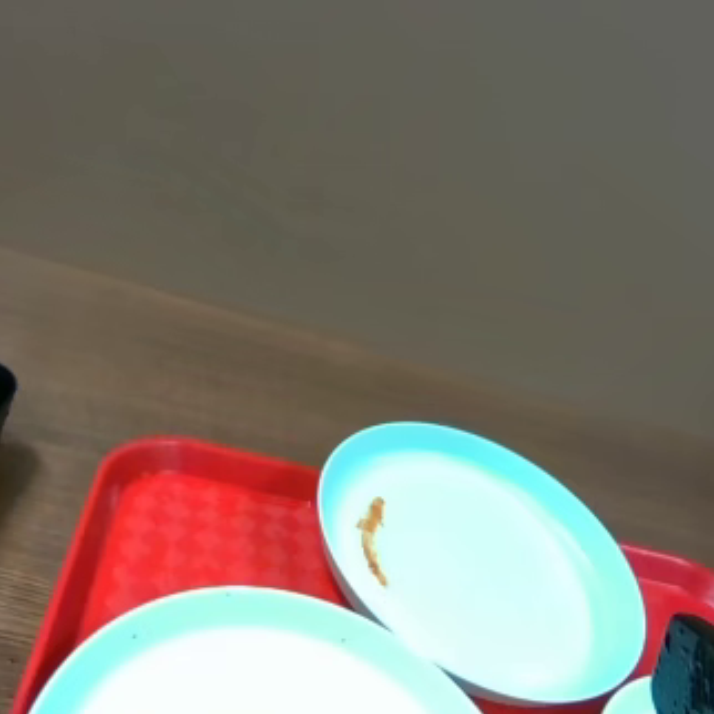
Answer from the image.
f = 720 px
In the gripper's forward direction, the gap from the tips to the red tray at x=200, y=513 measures 24.1 cm.
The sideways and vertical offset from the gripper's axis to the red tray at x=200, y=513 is 5.1 cm to the left and 14.5 cm down.
